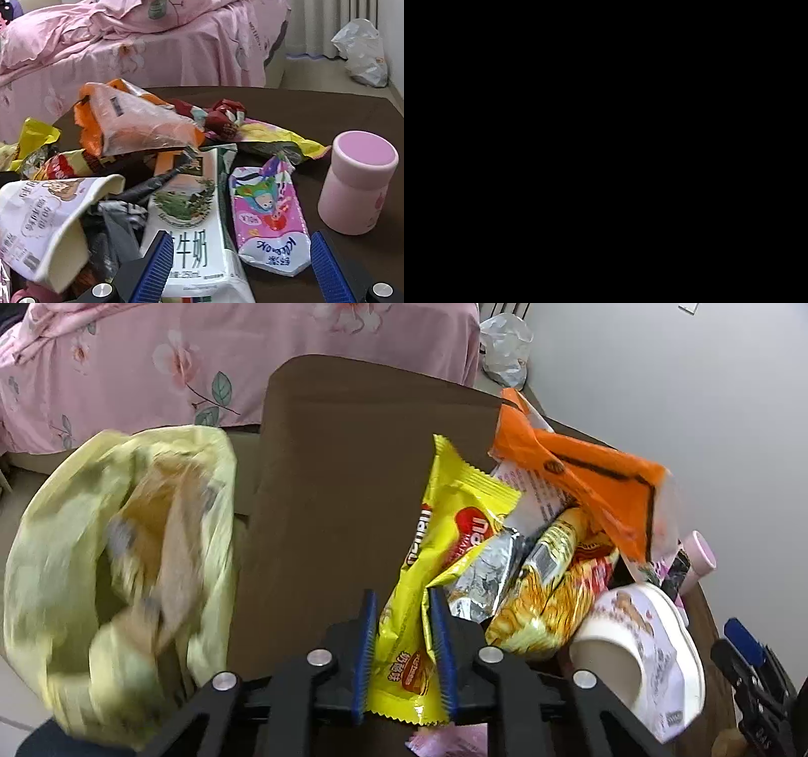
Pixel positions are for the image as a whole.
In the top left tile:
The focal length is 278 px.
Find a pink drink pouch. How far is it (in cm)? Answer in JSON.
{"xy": [270, 220], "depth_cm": 21.1}
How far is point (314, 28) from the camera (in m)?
1.926
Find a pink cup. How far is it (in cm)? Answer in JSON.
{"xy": [357, 184], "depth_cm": 17.3}
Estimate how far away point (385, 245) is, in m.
0.189
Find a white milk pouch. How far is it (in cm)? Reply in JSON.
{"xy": [196, 242], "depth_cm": 16.5}
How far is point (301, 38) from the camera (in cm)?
200.7
